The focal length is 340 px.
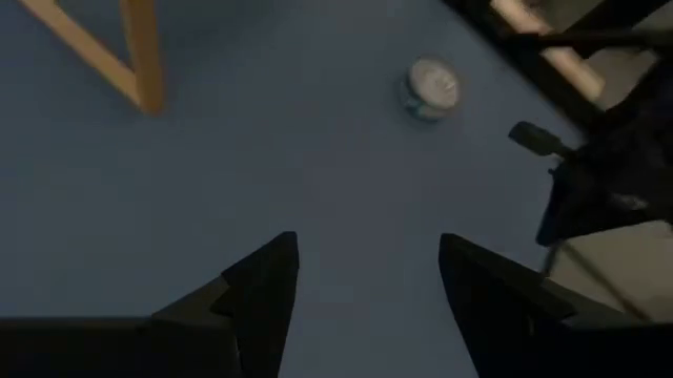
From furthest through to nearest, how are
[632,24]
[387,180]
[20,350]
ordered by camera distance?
1. [632,24]
2. [387,180]
3. [20,350]

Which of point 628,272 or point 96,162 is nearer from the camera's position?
point 96,162

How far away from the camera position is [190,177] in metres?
0.335

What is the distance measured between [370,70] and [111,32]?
31.0 cm

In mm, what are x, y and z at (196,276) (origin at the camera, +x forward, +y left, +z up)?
(306, 129, -77)

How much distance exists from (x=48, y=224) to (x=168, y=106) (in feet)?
0.495

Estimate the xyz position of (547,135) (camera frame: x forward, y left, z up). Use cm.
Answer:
(30.4, -18.7, 5.0)

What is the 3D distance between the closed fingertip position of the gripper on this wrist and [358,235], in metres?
0.272

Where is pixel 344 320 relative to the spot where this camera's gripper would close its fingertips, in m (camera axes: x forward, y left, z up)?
(0.232, 0.005, -0.110)

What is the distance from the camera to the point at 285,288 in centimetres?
9.0

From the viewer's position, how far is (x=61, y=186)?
0.292 meters

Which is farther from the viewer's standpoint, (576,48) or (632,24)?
(632,24)

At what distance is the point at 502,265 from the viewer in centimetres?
8.2

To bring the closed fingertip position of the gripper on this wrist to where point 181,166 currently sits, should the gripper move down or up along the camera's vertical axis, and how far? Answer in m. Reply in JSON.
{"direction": "up", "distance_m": 0.044}

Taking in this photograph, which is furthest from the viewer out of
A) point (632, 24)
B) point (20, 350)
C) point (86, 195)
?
point (632, 24)

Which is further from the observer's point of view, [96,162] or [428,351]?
[428,351]

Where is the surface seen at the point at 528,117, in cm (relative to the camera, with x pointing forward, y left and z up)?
(57.7, -32.3, 12.8)

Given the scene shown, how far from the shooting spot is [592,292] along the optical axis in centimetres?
175.7

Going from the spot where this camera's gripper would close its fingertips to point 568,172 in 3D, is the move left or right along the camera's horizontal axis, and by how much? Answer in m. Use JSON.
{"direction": "right", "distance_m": 0.201}

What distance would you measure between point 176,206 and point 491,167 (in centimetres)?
42.1

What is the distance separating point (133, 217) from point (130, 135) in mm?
83

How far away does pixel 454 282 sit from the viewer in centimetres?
9.5

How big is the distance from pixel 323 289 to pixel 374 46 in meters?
0.354

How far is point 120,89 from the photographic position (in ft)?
1.101

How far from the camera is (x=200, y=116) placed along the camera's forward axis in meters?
0.362

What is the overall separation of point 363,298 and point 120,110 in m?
0.309

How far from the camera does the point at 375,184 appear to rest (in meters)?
0.413
